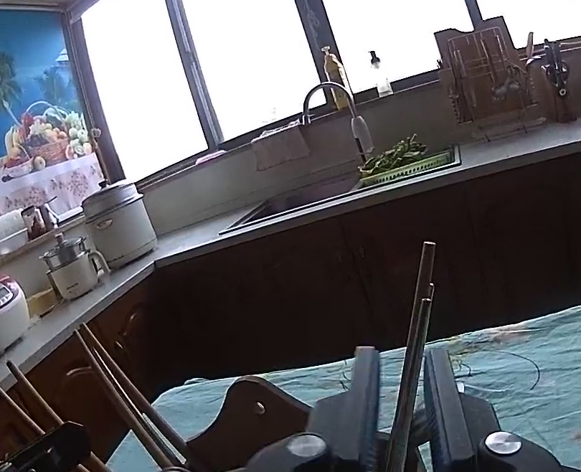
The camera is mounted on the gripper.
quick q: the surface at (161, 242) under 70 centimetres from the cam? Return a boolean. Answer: False
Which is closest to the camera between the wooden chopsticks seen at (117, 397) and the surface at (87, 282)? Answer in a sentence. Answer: Pretty sure it's the wooden chopsticks seen at (117, 397).
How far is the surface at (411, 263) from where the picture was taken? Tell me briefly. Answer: 110 centimetres.
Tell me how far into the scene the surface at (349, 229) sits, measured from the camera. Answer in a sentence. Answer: The camera is 113 centimetres from the surface at (349, 229).
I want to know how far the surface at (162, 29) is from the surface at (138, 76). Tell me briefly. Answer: Straight line: 25 centimetres.
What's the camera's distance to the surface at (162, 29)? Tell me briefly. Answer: Roughly 179 centimetres.
